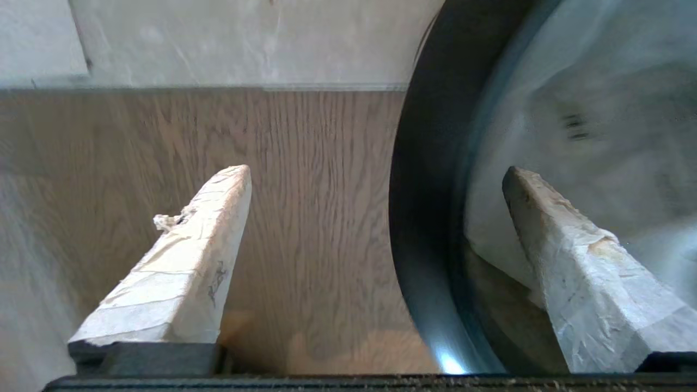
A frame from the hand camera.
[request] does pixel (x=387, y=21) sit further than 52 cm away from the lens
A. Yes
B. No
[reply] B
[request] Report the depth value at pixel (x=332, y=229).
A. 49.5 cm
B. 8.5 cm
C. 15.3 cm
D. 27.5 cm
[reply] A
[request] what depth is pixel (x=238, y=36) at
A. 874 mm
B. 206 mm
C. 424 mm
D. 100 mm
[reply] C
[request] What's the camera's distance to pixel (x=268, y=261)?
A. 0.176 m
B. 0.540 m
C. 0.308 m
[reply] B
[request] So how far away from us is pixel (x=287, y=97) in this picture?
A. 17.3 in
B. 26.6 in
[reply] A
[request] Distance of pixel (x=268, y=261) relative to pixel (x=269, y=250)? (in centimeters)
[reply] 2.0 cm
